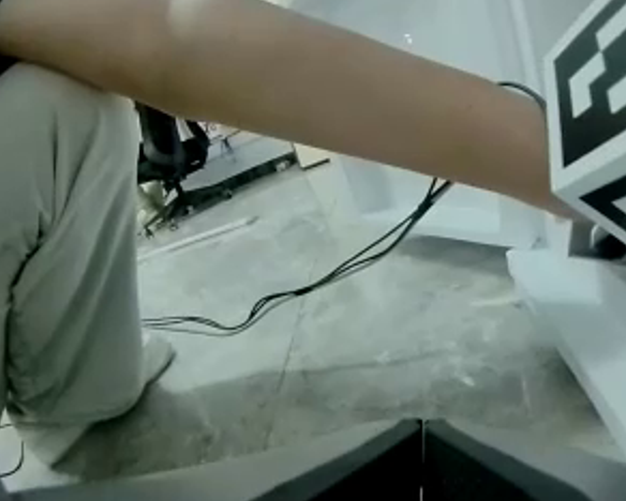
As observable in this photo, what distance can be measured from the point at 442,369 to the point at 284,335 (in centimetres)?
22.4

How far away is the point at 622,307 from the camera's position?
0.479 feet

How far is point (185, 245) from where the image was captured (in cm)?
135.4

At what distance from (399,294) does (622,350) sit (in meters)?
0.265

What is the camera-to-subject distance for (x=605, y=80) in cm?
6.3

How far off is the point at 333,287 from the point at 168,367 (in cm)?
27.9

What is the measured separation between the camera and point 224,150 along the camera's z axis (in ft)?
8.657

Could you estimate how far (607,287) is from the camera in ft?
0.533

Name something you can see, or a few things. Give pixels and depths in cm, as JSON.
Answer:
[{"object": "floor", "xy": [350, 328], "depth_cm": 36.6}]

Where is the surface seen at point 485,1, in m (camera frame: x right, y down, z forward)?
(0.115, -0.193, 0.186)

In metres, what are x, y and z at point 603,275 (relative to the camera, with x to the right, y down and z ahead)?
(0.203, 0.016, 0.168)

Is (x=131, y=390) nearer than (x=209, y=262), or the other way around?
(x=131, y=390)

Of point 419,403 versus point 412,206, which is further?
point 412,206

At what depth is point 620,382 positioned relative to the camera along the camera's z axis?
11.6 cm

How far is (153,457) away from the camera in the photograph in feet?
1.033

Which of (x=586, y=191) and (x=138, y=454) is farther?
(x=138, y=454)

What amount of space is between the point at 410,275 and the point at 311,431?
0.236m

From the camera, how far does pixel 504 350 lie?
23.2 centimetres
